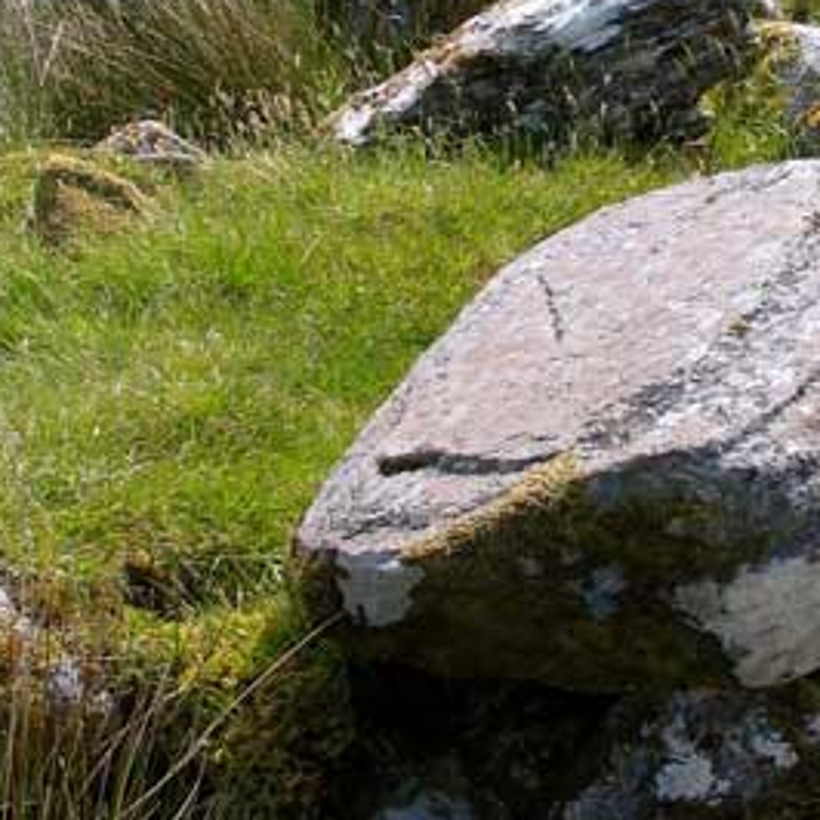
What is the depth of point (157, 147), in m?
6.293
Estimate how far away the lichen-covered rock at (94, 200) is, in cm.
549.2
